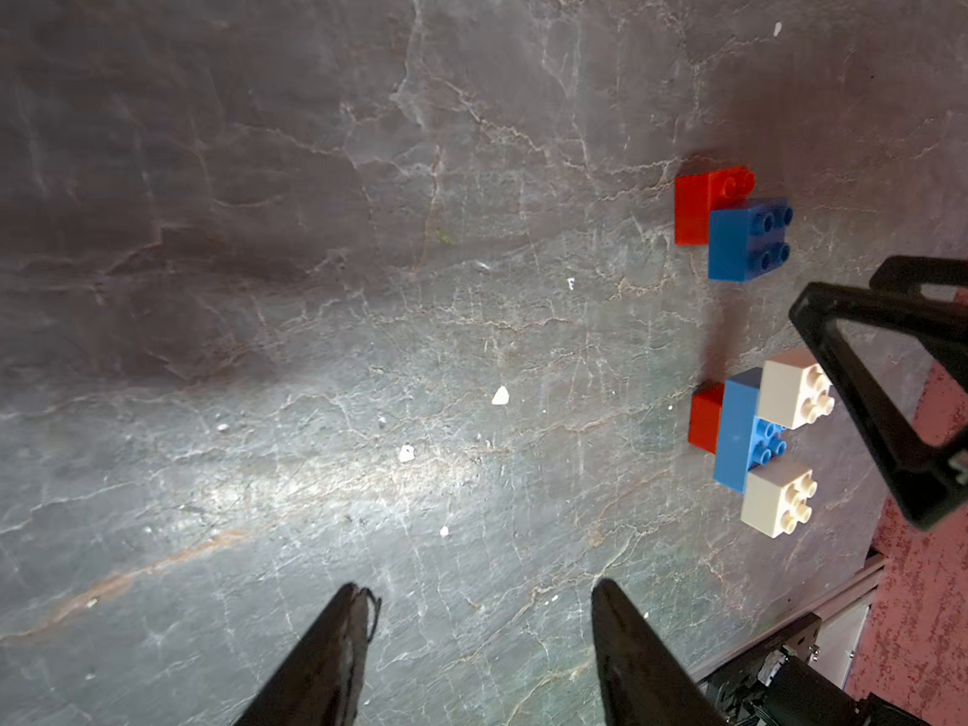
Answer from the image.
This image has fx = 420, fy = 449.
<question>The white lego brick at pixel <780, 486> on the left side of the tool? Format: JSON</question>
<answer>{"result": false}</answer>
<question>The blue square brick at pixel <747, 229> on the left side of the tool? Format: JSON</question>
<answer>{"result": false}</answer>
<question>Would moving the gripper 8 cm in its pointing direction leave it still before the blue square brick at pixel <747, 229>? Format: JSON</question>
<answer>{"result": true}</answer>
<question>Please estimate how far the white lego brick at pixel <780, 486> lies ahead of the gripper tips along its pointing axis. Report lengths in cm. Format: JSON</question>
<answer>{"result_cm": 11.3}</answer>
